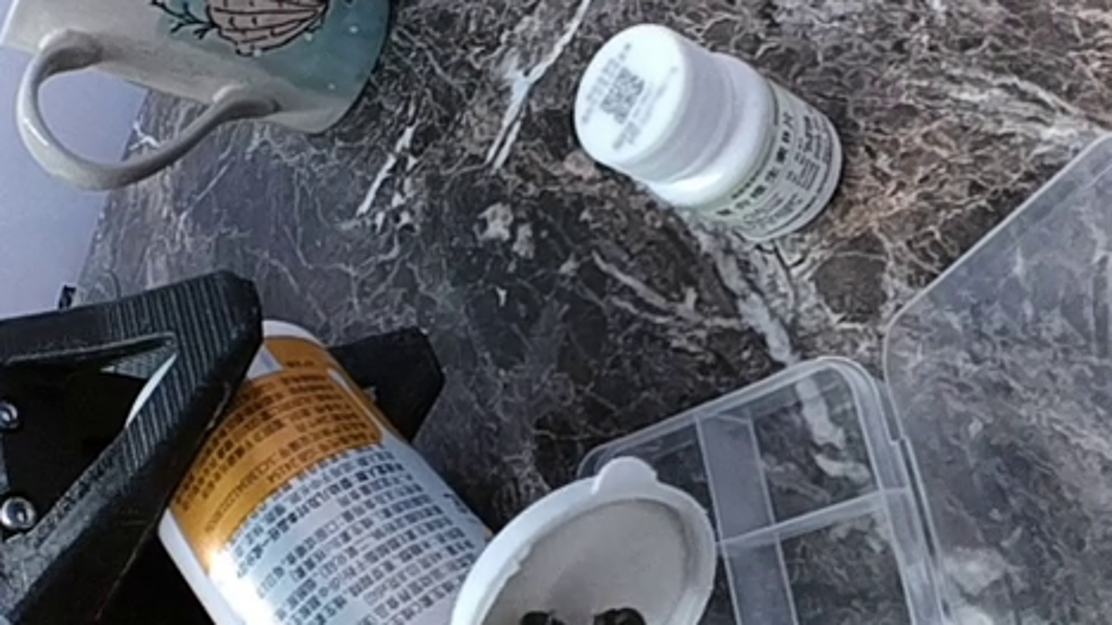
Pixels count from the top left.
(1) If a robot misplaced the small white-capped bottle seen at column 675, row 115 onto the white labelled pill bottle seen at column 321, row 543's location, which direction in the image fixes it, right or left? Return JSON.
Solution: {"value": "right"}
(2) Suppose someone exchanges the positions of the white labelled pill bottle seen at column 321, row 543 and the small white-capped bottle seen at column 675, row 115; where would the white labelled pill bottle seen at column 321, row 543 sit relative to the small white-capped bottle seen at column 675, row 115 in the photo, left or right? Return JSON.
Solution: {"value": "right"}
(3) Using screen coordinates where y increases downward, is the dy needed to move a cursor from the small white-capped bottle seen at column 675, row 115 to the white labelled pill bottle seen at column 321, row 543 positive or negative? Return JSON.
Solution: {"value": "positive"}
